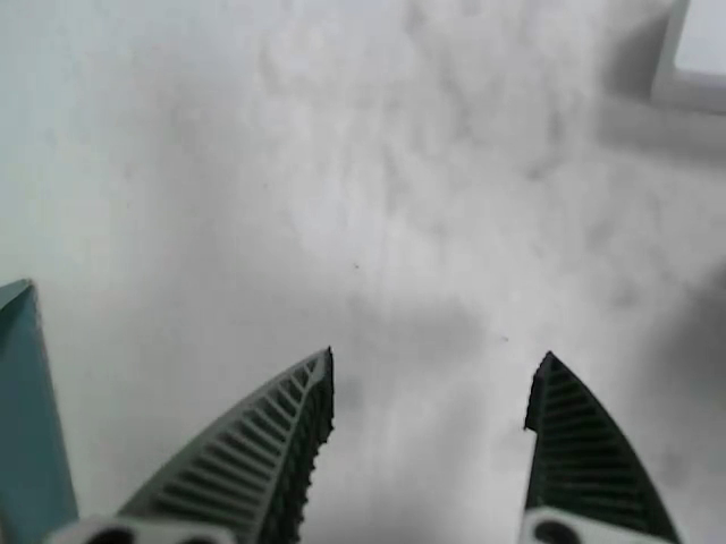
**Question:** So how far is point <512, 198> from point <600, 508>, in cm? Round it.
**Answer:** 9 cm

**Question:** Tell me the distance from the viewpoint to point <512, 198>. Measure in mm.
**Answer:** 148 mm

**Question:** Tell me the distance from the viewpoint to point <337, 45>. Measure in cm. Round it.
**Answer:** 17 cm

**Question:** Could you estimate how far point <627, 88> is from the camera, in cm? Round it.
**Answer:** 14 cm

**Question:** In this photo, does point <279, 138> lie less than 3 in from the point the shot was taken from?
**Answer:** no

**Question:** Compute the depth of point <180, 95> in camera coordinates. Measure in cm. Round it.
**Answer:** 18 cm

